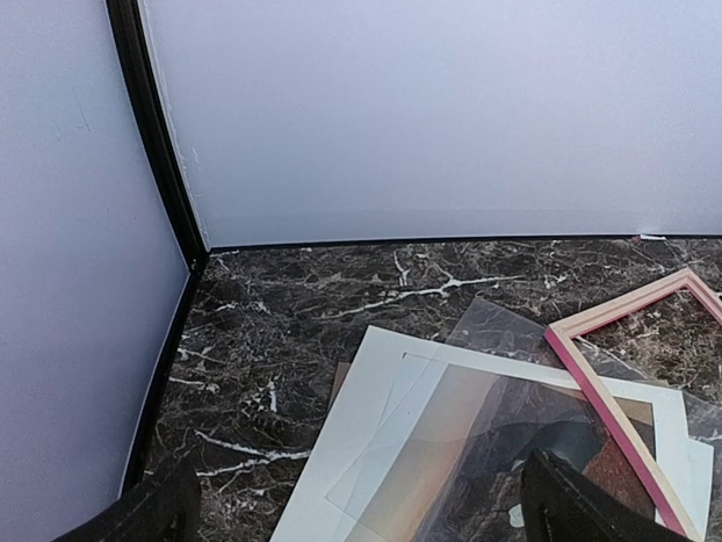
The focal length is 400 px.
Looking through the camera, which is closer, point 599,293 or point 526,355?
point 526,355

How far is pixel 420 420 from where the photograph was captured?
37.4cm

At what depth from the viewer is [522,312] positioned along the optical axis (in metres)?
0.478

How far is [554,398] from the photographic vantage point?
38.0 centimetres

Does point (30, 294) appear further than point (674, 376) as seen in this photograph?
No

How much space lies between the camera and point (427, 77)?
45.2 centimetres

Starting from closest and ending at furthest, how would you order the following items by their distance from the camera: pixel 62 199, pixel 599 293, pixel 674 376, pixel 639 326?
pixel 62 199 → pixel 674 376 → pixel 639 326 → pixel 599 293

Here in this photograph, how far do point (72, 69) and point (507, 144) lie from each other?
0.545 metres

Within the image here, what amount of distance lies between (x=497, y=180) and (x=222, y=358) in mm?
443

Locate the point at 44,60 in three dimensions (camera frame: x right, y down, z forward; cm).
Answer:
(-29.7, -19.9, 25.5)

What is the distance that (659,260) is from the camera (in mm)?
541

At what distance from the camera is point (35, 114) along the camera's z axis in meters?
0.256

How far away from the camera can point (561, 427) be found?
35.3 centimetres

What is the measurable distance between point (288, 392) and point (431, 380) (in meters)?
0.153

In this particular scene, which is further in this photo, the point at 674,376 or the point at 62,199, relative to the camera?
the point at 674,376

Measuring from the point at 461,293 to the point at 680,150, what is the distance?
46.7 centimetres

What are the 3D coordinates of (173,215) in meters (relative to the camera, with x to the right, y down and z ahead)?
(-0.280, -0.084, 0.548)

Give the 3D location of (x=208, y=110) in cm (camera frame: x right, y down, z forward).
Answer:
(-20.1, -21.2, 47.2)

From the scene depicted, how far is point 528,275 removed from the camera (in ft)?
1.728

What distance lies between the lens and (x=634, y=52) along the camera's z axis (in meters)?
0.405

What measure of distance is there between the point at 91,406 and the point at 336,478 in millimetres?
259

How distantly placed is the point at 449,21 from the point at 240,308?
1.456 feet

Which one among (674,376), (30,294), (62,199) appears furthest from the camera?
(674,376)
